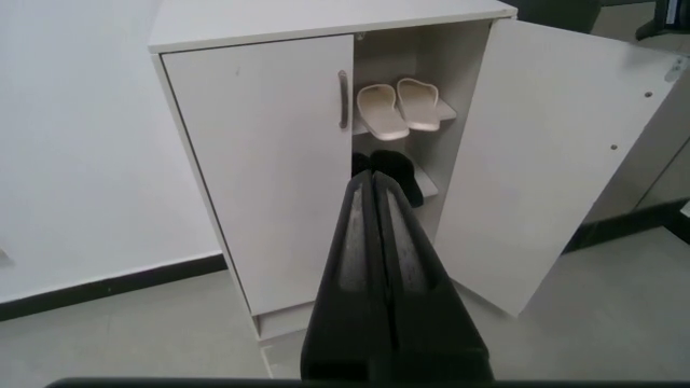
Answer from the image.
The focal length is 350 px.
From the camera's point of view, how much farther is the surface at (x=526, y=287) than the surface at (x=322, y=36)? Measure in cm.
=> Approx. 34.0 cm
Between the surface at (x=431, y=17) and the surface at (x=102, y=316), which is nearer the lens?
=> The surface at (x=431, y=17)
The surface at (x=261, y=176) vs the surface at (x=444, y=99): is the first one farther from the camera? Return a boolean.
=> False
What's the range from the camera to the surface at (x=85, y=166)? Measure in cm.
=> Approx. 86.4 cm
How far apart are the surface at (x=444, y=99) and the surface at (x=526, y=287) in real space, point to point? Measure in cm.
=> Approx. 50.1 cm
